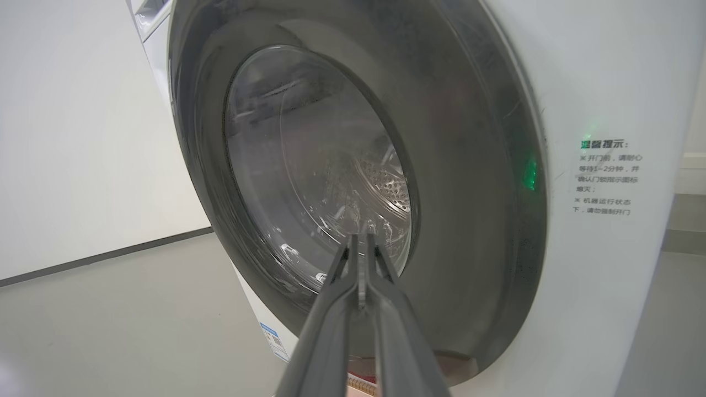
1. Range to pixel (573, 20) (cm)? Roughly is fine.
Pixel (573, 20) sits about 13 cm away.
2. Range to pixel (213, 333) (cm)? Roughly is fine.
Pixel (213, 333) sits about 82 cm away.
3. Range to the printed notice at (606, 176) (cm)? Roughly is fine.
The printed notice at (606, 176) sits about 15 cm away.
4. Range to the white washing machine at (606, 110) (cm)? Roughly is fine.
The white washing machine at (606, 110) sits about 14 cm away.
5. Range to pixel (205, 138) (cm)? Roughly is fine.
Pixel (205, 138) sits about 36 cm away.
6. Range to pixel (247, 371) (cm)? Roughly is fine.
Pixel (247, 371) sits about 67 cm away.
